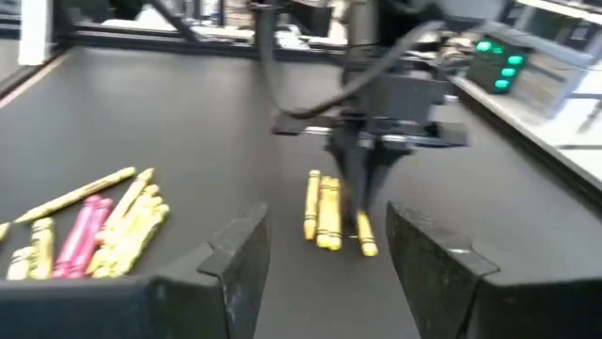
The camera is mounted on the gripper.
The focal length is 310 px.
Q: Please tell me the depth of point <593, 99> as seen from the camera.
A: ~2774 millimeters.
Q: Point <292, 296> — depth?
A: ~225 millimeters.
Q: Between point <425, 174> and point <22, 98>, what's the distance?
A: ~521 millimeters.
